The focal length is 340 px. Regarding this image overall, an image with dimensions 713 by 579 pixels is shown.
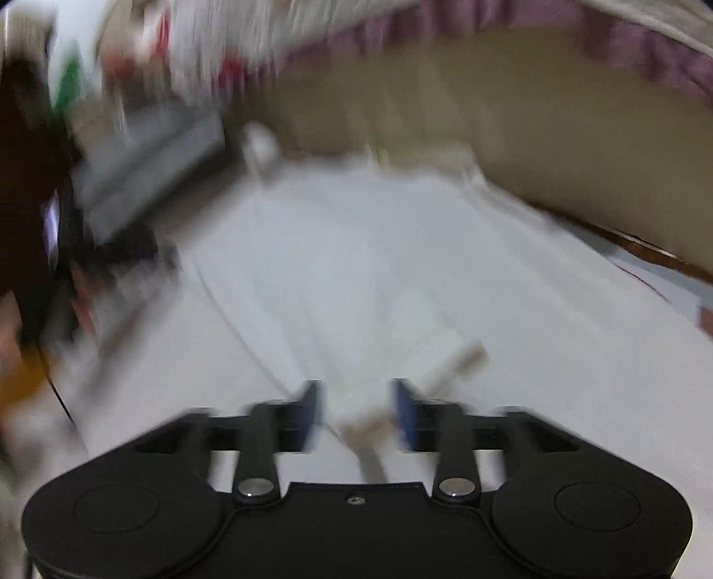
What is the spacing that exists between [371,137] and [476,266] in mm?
268

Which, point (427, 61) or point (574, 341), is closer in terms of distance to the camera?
point (574, 341)

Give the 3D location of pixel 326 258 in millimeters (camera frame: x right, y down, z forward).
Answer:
(-30, -31, 337)

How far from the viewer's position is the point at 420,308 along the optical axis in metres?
0.258

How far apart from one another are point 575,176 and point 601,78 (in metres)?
0.105

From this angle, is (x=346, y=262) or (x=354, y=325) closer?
(x=354, y=325)

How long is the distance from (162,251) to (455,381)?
376 mm

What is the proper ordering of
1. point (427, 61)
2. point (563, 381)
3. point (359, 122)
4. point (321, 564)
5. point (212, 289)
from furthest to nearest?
point (359, 122) → point (212, 289) → point (427, 61) → point (563, 381) → point (321, 564)

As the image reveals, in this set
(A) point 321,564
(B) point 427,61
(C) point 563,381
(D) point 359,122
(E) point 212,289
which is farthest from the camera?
(D) point 359,122

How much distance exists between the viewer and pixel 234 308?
326 millimetres

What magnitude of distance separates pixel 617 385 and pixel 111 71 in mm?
945

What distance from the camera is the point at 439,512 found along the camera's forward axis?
1.89 inches

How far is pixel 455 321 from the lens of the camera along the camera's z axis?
242 millimetres

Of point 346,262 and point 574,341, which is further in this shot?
point 346,262

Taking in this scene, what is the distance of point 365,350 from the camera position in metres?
0.245

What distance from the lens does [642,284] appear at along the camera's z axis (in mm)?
208

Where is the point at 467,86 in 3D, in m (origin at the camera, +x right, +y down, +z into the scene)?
(0.112, -0.208, 0.287)

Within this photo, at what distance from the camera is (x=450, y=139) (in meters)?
0.352

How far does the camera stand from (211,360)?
28.7cm

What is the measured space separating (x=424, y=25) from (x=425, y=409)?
33.8 centimetres

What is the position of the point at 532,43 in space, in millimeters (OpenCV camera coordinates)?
(149, -213, 202)

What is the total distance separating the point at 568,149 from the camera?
0.250 m

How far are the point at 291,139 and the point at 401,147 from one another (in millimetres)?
254
